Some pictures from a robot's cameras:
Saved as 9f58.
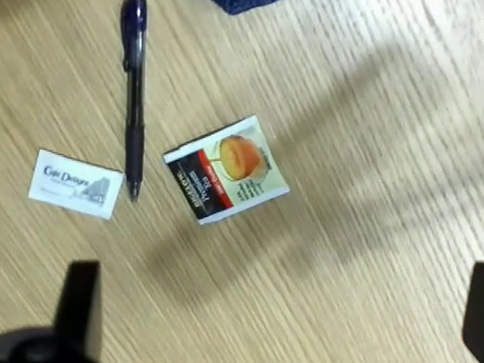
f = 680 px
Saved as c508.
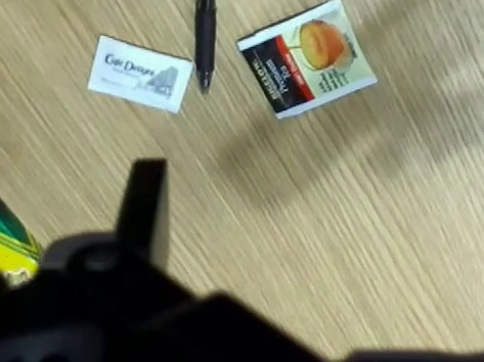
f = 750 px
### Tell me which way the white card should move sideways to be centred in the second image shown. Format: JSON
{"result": "right"}

